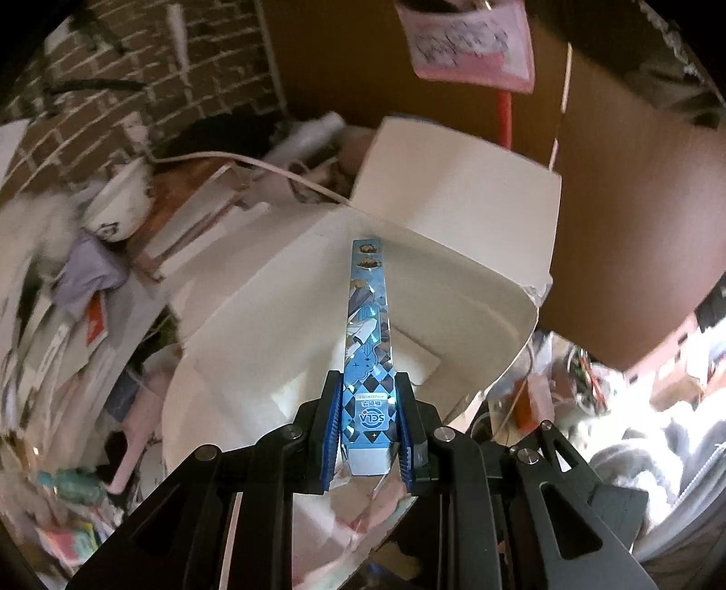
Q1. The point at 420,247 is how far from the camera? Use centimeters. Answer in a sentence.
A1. Seen from the camera, the point at 420,247 lies at a depth of 17.7 cm.

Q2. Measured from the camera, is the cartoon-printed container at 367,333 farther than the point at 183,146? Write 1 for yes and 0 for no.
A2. 0

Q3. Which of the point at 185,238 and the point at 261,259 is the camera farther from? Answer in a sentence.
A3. Measured from the camera, the farther of the point at 185,238 and the point at 261,259 is the point at 185,238.

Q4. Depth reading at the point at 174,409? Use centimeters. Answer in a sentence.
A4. The range from the camera to the point at 174,409 is 13.2 cm.

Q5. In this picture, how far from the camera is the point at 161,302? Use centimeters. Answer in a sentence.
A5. The distance from the camera to the point at 161,302 is 25.4 cm.

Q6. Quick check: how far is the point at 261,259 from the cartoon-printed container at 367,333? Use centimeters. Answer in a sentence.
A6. In the real scene, the point at 261,259 and the cartoon-printed container at 367,333 are separated by 9.3 cm, point to point.

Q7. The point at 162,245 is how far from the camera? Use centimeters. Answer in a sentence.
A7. In camera coordinates, the point at 162,245 has a depth of 24.7 cm.

